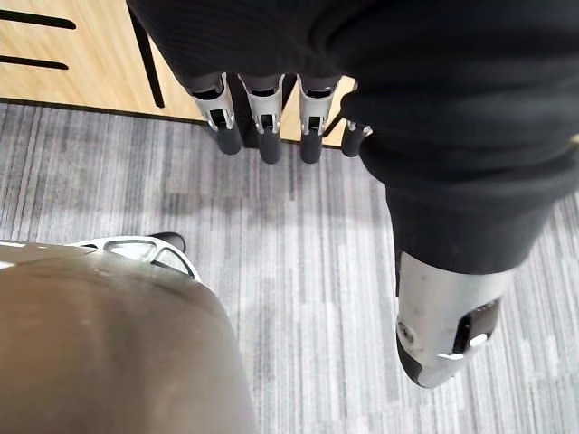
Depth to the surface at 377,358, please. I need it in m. It's 0.652m away.
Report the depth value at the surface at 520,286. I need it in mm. I'd estimate 800mm.
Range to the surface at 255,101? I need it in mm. 144mm.
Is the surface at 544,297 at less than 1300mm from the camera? Yes.
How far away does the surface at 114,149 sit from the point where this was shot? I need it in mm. It's 577mm away.
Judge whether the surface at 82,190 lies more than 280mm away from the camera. Yes.
